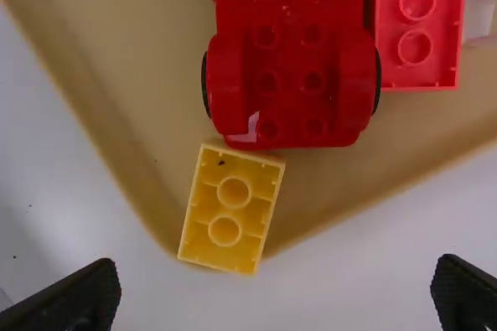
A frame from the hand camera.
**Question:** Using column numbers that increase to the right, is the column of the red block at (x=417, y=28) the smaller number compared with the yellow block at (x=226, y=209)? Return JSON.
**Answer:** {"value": "no"}

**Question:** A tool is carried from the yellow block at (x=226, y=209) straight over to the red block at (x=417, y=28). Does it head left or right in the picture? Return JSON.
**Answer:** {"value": "right"}

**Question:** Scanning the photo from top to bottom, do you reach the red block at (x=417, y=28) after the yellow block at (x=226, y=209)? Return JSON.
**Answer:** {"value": "no"}

